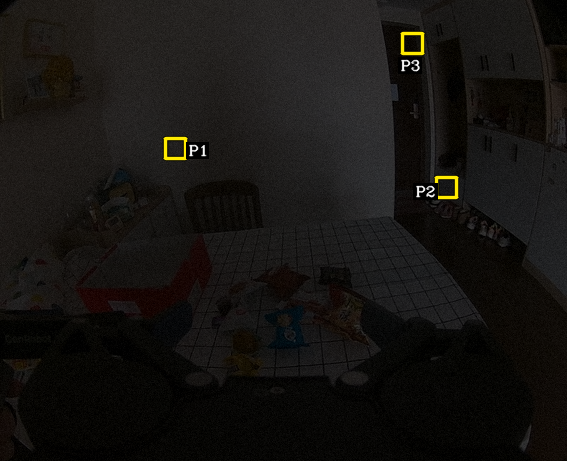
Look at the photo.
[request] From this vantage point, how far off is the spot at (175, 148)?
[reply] 128.5 centimeters.
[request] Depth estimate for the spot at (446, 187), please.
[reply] 244.5 centimeters.
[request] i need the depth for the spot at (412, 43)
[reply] 212.9 centimeters.
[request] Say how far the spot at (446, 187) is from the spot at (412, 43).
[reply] 177.0 centimeters.
